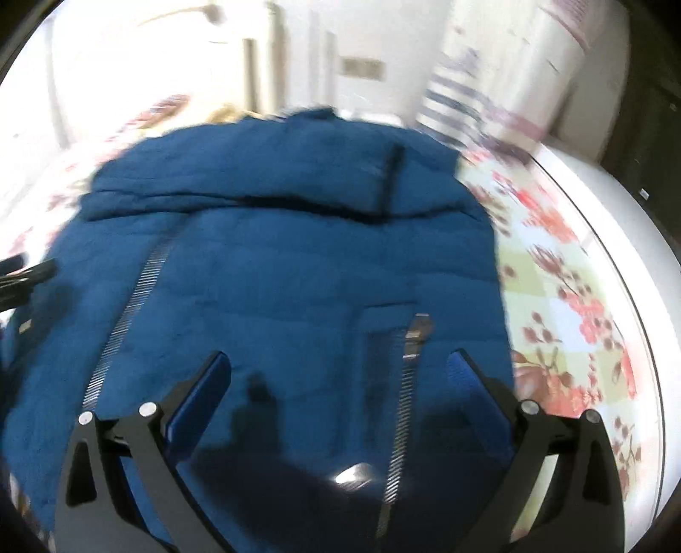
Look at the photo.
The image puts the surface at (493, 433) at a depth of 6.6 centimeters.
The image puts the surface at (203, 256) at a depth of 17.9 centimeters.
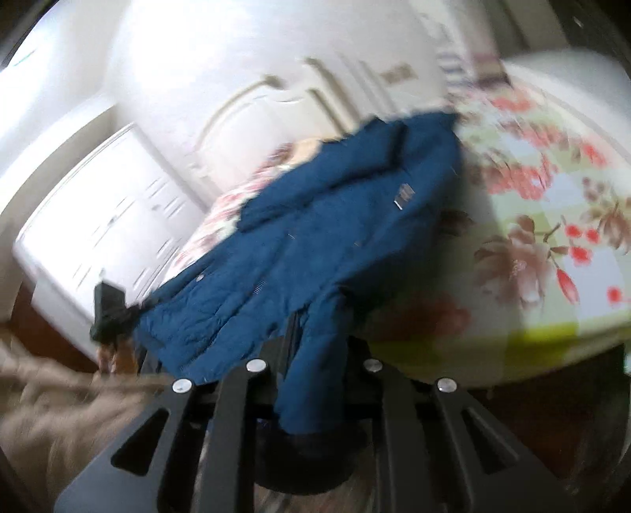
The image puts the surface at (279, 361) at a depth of 8.5 centimeters.
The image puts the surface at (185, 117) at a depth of 163.5 centimeters.
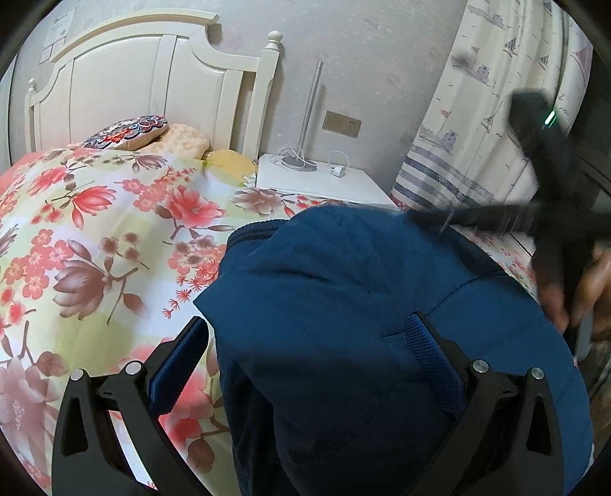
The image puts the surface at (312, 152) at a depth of 103.8 centimeters.
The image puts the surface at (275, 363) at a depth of 9.0 centimeters.
